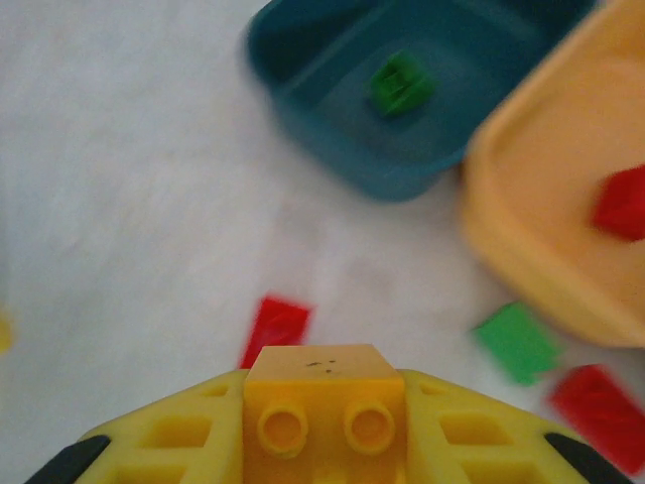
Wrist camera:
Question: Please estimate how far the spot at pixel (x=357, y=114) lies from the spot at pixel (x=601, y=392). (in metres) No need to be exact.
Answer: 0.24

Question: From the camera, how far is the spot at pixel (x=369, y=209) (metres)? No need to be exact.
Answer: 0.28

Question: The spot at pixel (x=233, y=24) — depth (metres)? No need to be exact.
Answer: 0.34

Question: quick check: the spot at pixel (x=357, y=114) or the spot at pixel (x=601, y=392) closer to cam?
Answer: spot at pixel (x=601, y=392)

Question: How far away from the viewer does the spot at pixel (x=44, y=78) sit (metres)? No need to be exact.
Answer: 0.32

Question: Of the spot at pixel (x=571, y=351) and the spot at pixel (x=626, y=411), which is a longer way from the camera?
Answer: spot at pixel (x=571, y=351)

